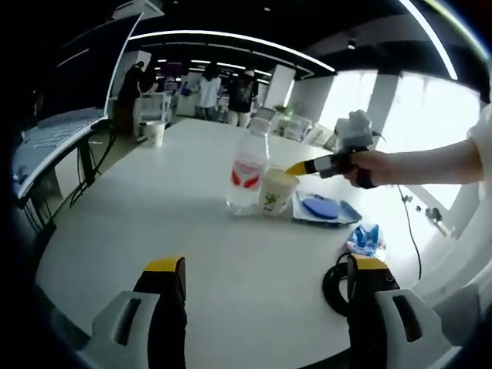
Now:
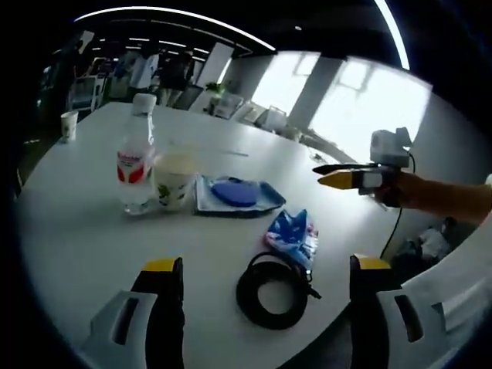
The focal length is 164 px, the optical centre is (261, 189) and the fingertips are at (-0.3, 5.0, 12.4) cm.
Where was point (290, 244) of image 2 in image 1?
[364, 252]
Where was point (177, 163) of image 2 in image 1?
[285, 177]
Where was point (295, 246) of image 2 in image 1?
[368, 254]
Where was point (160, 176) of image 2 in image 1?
[269, 186]
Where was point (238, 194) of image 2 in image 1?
[323, 209]
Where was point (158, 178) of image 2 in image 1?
[267, 187]
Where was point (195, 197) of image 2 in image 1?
[291, 206]
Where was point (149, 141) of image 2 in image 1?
[267, 156]
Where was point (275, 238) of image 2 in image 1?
[353, 246]
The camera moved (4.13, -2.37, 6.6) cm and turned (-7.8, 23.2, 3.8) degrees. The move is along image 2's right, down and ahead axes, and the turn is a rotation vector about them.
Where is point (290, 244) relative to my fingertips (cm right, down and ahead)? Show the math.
Match in image 1: (364, 252)
Lens distortion: too large to triangulate
Depth by eye ≈ 26.2 cm
Right of the camera ≈ 4.8 cm
Down from the camera ≈ 9.2 cm
From the fingertips = (right, down, depth) - fingertips = (4.8, 9.2, 26.2) - (-0.3, 5.0, 12.4) = (5.1, 4.2, 13.8) cm
Would closing now pinch that exact spot? no
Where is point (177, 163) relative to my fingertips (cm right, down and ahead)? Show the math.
Match in image 1: (285, 177)
Lens distortion: too large to triangulate
Depth by eye ≈ 23.9 cm
Right of the camera ≈ -13.6 cm
Down from the camera ≈ -4.3 cm
From the fingertips = (right, down, depth) - fingertips = (-13.6, -4.3, 23.9) - (-0.3, 5.0, 12.4) = (-13.3, -9.3, 11.5) cm
Would closing now pinch that exact spot? no
